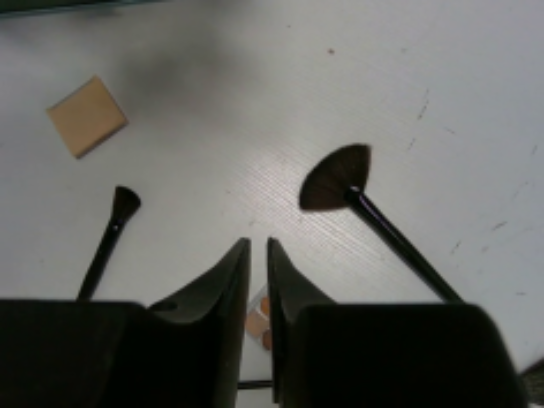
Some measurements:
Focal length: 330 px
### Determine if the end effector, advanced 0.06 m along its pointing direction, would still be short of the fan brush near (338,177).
yes

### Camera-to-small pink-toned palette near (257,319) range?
~0.300 m

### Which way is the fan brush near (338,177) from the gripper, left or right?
right

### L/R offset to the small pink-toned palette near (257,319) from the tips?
left 0.007 m

